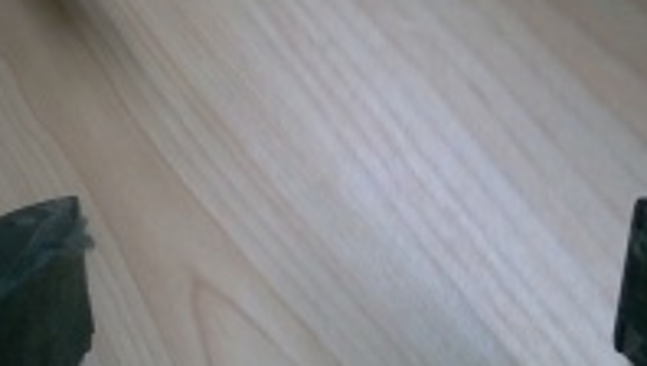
- the surface at x=243, y=285 depth estimate: 16 cm.
- relative depth the surface at x=485, y=27 wrt the surface at x=174, y=364: 3 cm.
- the surface at x=475, y=364 depth: 14 cm.
- lens-to-surface at x=364, y=168 distance: 17 cm.
- true distance the surface at x=233, y=96 to the surface at x=364, y=168: 4 cm.
- sensor-to-surface at x=200, y=151 distance: 17 cm.
- Distance (the surface at x=174, y=364, the surface at x=243, y=285): 2 cm.
